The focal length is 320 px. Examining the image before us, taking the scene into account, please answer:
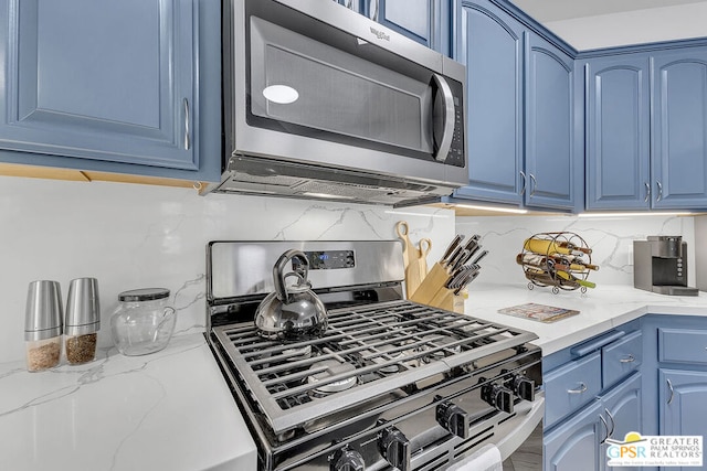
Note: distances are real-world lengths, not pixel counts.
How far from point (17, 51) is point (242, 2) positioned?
426 millimetres

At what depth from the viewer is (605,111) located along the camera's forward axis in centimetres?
186

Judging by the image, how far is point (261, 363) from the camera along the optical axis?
663 mm

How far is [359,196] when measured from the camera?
1216 mm

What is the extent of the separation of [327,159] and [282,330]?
17.3 inches

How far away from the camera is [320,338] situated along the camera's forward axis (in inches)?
32.9

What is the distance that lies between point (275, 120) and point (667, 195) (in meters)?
2.24

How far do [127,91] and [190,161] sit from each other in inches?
7.2

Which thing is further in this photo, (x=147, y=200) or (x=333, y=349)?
(x=147, y=200)

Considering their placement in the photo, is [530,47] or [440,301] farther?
[530,47]

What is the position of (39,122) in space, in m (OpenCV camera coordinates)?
(-0.60, -0.21, 0.61)

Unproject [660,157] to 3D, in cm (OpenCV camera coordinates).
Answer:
(175, -45, 182)

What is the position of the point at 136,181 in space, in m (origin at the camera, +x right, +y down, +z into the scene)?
(-0.61, -0.15, 0.89)

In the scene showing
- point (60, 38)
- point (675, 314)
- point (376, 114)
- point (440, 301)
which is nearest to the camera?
point (60, 38)

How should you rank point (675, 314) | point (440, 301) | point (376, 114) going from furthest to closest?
point (675, 314)
point (440, 301)
point (376, 114)

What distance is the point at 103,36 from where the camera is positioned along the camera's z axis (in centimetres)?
66

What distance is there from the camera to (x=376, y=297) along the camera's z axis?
126cm

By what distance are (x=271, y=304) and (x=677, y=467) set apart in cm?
214

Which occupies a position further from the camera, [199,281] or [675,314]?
[675,314]

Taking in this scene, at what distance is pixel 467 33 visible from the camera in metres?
1.32

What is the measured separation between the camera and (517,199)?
5.01 ft

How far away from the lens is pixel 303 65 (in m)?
0.77

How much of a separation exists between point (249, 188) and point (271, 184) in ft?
0.29
